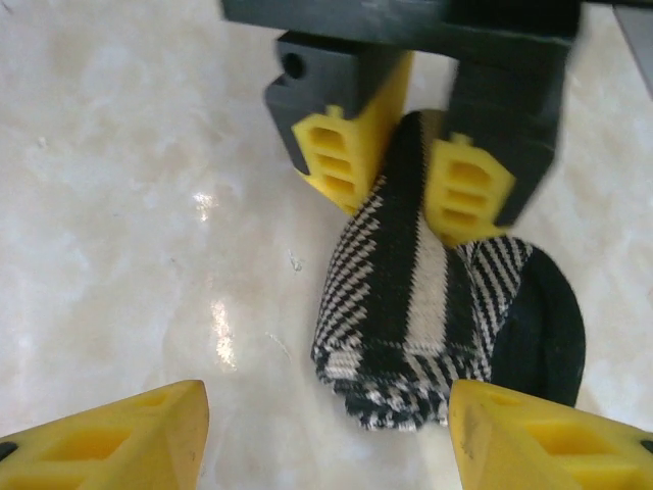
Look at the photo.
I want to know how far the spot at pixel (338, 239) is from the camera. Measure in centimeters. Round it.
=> 17 cm.
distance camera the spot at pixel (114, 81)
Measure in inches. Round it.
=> 7 in.
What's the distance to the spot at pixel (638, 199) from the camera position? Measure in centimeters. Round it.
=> 22 cm.
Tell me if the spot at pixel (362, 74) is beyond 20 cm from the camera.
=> No.
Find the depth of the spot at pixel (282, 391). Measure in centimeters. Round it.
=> 14 cm.
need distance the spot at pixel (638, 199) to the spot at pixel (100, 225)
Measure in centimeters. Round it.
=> 26 cm.
